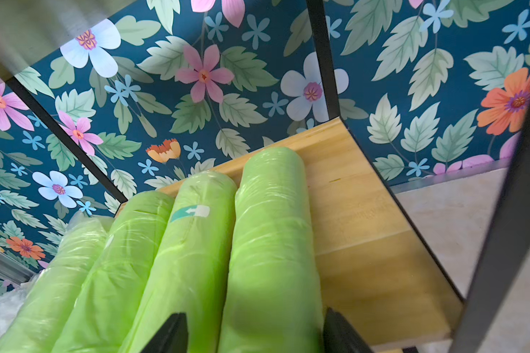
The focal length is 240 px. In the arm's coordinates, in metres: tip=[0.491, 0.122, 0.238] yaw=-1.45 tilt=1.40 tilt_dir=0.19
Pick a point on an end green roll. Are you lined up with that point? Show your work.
End green roll: at (268, 239)
Going straight down, the gripper lands at: (249, 325)
Offset right in the image: about 0.011 m
Offset up in the image: about 0.039 m
Image right, in the arm's axes = (cos(yaw), sin(yaw)) = (cos(-1.45), sin(-1.45)) = (0.121, -0.993)
Image up, in the arm's axes = (-sin(yaw), cos(yaw)) = (0.993, 0.121)
Move = offset right * image right + offset up * image up = 0.011 * (0.121, -0.993) + 0.039 * (0.993, 0.121) = (0.040, -0.006) m
Target = tip + move = (0.491, 0.122) + (0.040, -0.006) = (0.531, 0.116) m
Distance to move = sqrt(0.040^2 + (-0.006)^2) = 0.040 m
Lined up (within 0.02 m)? 0.040 >= 0.02, so no
